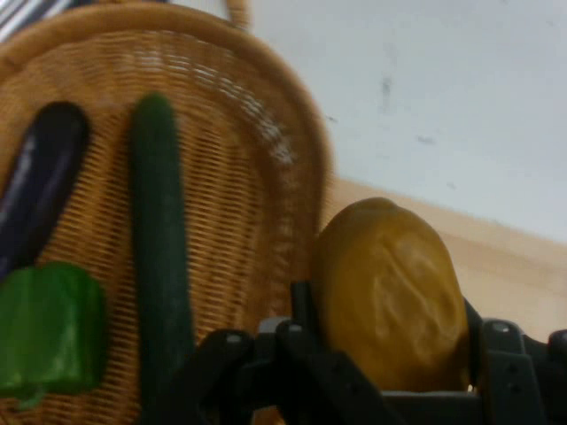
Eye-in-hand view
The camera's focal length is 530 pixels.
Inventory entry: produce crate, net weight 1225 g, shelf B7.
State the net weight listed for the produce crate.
The produce crate's listed net weight is 1225 g.
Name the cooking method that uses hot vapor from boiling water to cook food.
Steaming
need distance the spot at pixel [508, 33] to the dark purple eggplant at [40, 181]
42.5 cm
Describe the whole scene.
A black gripper is at a rounded, brownish-yellow object beside a woven basket. The basket holds a dark purple eggplant, a green bell pepper and a long dark green vegetable that looks like a cucumber. Behind them are a white surface and a strip of light wood.
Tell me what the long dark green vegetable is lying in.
The long dark green vegetable is lying in a woven wicker basket.
